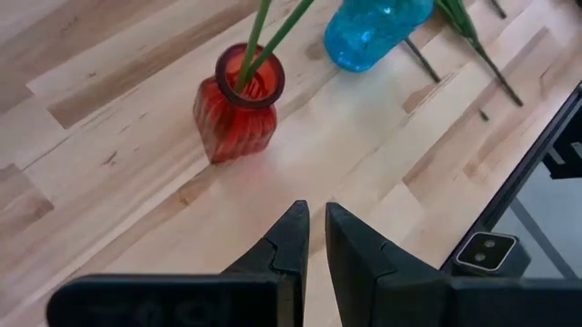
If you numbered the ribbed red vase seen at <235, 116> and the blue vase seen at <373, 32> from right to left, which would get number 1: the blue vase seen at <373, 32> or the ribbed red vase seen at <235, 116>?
the blue vase
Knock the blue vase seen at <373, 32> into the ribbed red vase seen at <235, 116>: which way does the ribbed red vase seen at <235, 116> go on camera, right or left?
left
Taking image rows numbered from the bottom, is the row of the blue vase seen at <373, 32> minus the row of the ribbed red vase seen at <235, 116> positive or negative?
positive
